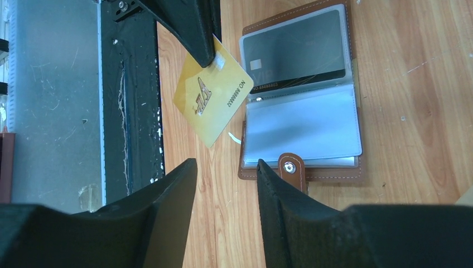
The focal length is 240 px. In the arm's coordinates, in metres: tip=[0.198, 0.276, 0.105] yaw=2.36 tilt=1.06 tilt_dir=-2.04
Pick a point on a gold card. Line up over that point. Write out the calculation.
Gold card: pixel (214, 86)
Spot straight below the gripper: (273, 162)
Gap right in the picture ~ -0.008 m
Gap up in the picture ~ 0.050 m
Picture right, in the arm's axes = (cos(yaw), sin(yaw)) = (cos(2.36), sin(2.36)) = (-0.710, 0.704)
Picture up, in the arm's axes = (-sin(yaw), cos(yaw)) = (-0.704, -0.710)
Move = gap right * picture right + gap up * picture up = -0.008 * (-0.710, 0.704) + 0.050 * (-0.704, -0.710) = (-0.030, -0.041) m
Target = tip + move = (0.198, 0.276) + (-0.030, -0.041) = (0.168, 0.235) m
Length of the move = sqrt((-0.030)**2 + (-0.041)**2) = 0.051 m
Lined up to begin with (within 0.02 m)? 0.051 >= 0.02, so no
